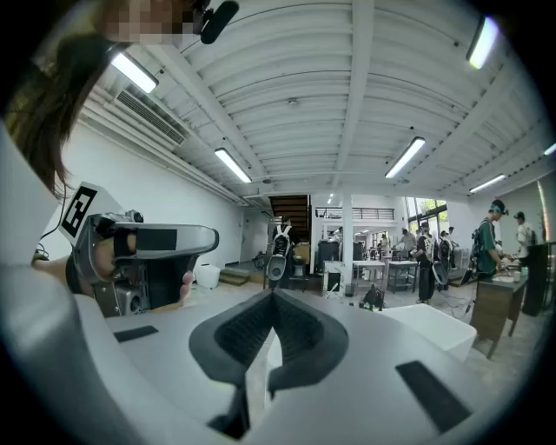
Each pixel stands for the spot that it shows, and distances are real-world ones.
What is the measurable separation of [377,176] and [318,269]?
287.4cm

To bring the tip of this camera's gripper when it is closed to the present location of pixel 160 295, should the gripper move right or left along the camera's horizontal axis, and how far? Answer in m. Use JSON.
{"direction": "left", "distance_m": 0.127}

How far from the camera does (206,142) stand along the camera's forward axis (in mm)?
1958

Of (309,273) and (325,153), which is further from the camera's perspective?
(309,273)

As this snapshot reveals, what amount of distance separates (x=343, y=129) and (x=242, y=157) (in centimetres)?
191.5

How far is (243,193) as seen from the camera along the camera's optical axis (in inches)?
162.66

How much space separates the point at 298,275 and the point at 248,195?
279.5 cm

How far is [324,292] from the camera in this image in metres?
2.582

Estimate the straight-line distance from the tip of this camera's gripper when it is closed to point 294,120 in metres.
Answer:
2.131

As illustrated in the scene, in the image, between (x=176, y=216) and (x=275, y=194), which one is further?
(x=275, y=194)

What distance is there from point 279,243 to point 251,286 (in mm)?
1630

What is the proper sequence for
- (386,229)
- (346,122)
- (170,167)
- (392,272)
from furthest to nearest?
(386,229), (392,272), (170,167), (346,122)

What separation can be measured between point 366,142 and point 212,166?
3.182 m

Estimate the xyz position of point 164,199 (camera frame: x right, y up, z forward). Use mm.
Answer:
(-2156, 500, 2098)

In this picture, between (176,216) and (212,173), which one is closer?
(176,216)

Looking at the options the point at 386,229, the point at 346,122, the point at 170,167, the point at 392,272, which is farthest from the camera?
the point at 386,229

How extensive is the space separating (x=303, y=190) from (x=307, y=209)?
1007 mm

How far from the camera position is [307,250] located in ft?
10.767

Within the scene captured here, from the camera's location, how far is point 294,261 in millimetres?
2936

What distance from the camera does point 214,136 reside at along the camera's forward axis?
184.9 cm

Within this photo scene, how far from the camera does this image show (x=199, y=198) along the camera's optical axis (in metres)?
3.000

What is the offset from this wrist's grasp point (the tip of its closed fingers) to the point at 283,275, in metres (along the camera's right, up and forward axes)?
(0.171, -0.913, 2.278)

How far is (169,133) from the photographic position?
1396 mm

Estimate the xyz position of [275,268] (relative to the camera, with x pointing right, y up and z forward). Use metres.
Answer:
(0.016, -0.808, 2.333)

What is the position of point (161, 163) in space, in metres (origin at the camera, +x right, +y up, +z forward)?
(-2.122, 1.142, 1.857)

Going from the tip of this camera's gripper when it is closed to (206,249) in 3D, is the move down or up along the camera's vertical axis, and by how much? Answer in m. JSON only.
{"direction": "up", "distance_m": 0.027}

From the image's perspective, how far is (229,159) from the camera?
1984mm
